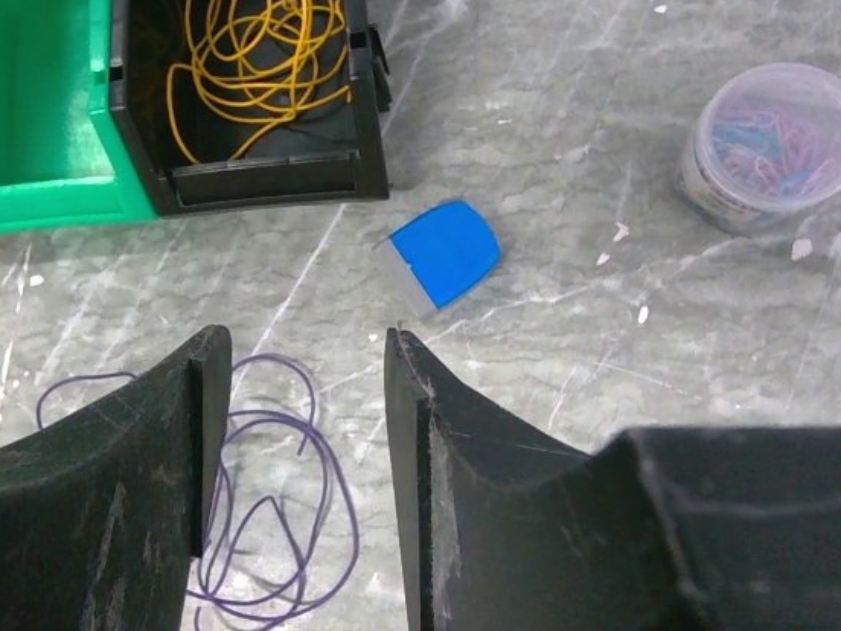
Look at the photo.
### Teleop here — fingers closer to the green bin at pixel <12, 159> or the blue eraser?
The blue eraser

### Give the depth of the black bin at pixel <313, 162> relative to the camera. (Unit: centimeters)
31.1 centimeters

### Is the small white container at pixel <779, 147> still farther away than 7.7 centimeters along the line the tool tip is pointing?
Yes

